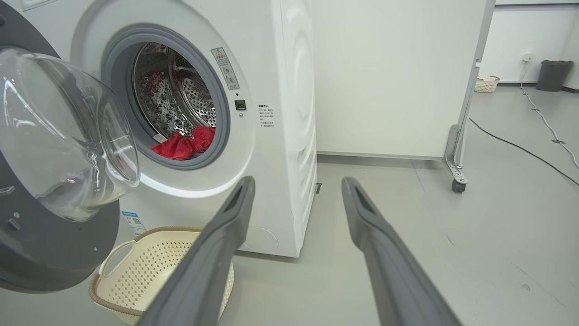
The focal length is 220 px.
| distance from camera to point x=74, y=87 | 36.6 cm |
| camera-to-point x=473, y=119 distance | 149.9 cm |
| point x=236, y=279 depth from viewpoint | 61.5 cm |
